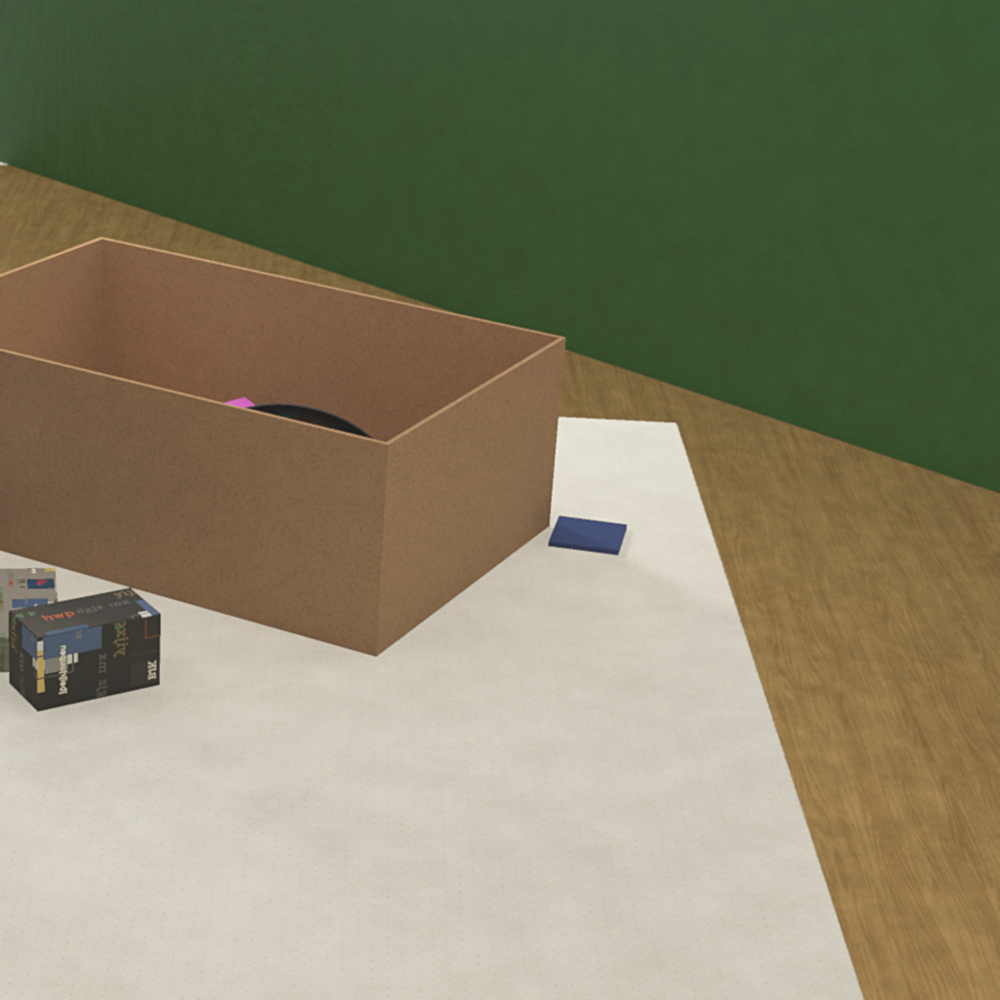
Q: For this image, determine the depth of pixel (32, 318). In metres, please.
A: 2.69 m
Q: What is the distance between the camera and the tile at pixel (587, 535)? In metres, please.
A: 2.60 m
Q: i need the depth for the box at pixel (84, 648)
In metres, please.
A: 2.15 m
